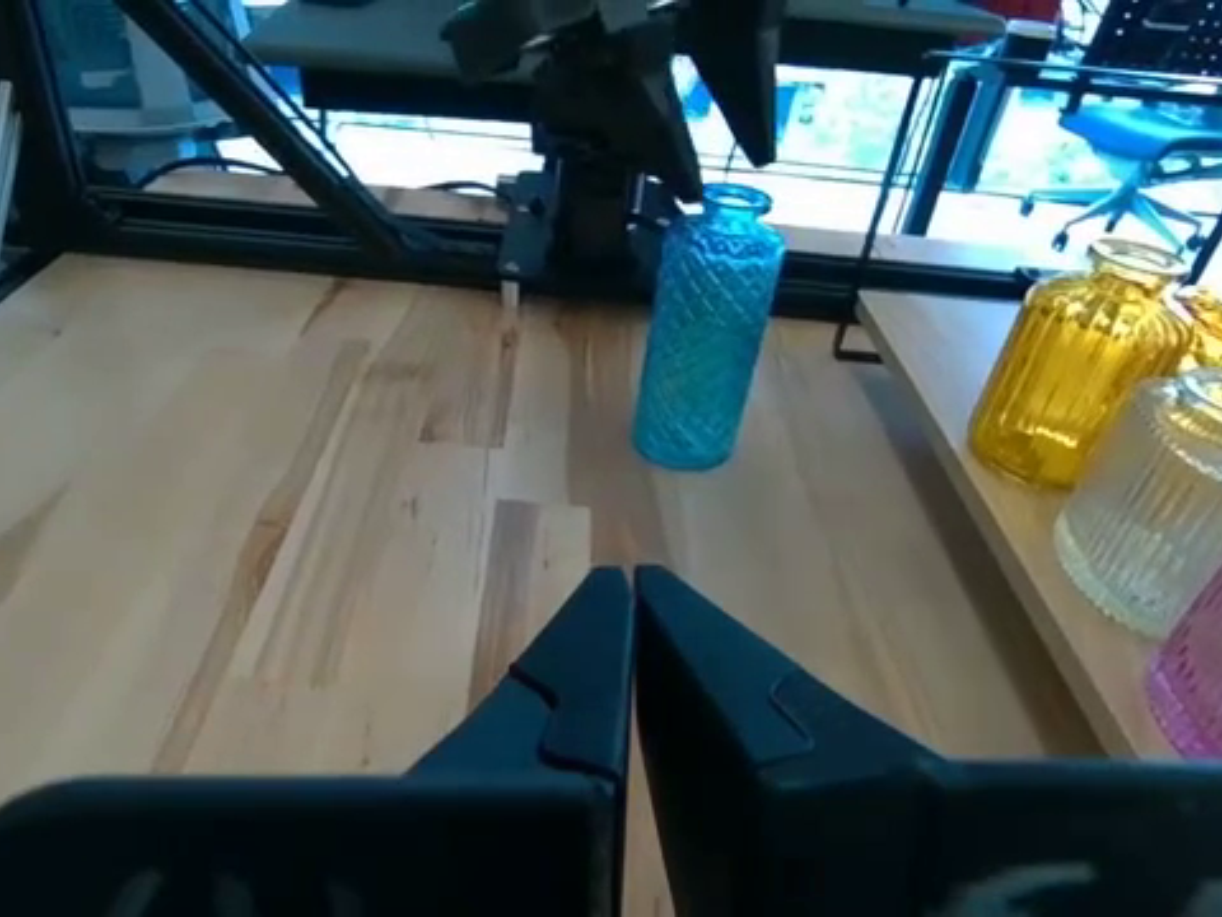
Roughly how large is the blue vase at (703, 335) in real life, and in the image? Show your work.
Actual size ≈ 13.8 cm
Edges: (672, 468), (739, 185)
Size in the image = √((739 − 672)² + (468 − 185)²) = 291 px
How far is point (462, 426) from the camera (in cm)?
43.3
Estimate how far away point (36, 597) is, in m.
0.318
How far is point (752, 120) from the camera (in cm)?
36.7
